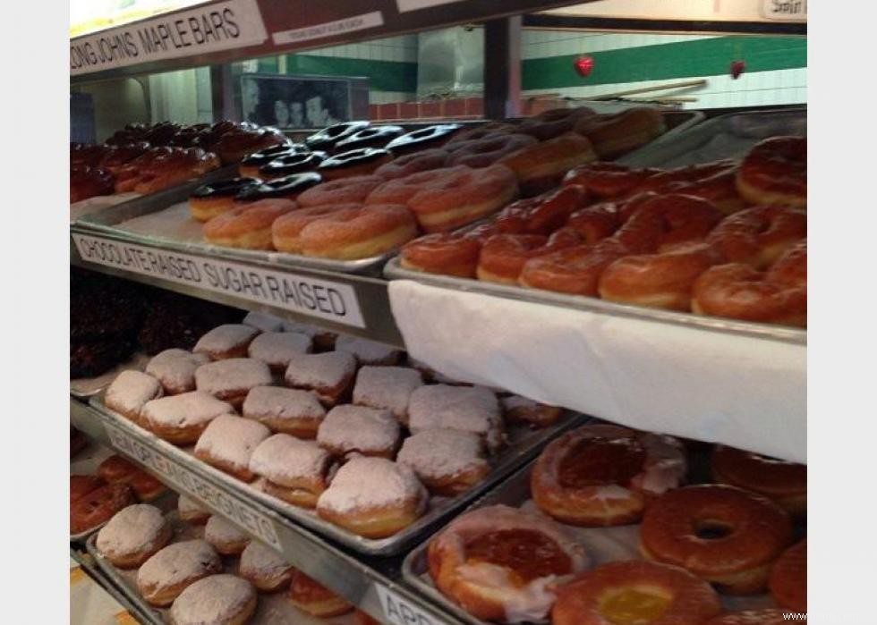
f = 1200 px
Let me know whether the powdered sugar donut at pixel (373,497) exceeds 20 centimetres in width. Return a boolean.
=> false
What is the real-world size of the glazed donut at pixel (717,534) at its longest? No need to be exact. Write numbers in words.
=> ten centimetres
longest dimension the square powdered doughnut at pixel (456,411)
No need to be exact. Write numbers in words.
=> eight centimetres
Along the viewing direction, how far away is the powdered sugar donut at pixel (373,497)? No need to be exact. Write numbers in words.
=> ninety-two centimetres
